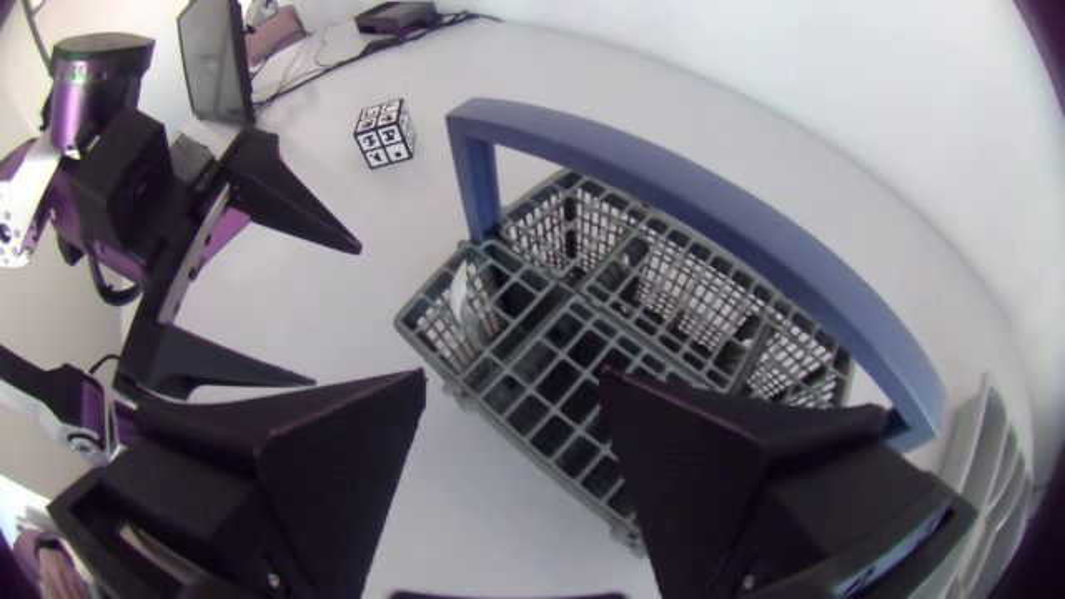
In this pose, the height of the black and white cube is six centimetres.
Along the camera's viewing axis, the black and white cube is forty-one centimetres out.
